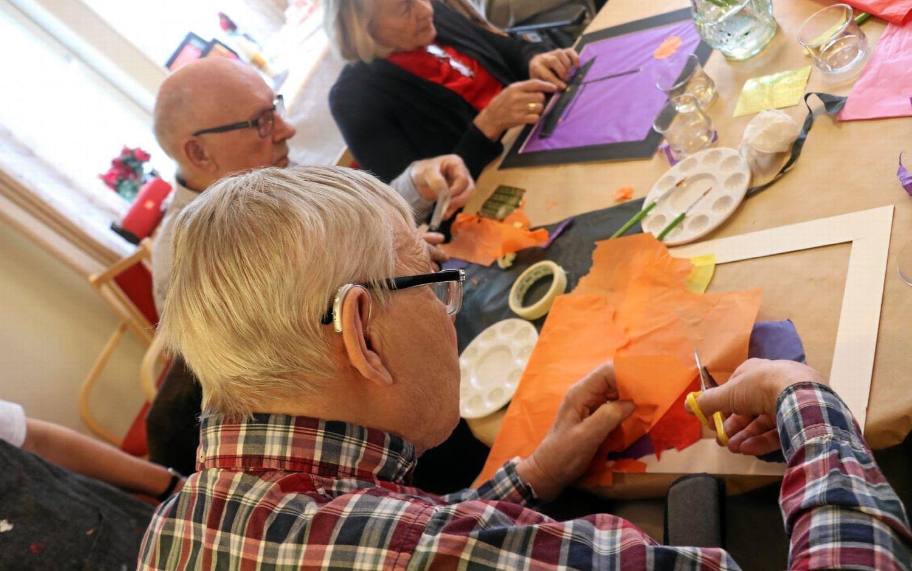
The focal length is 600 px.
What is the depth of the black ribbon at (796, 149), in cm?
103.5
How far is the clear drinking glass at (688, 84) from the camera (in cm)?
128.4
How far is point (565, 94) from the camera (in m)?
1.689
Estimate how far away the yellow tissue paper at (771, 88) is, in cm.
116.6
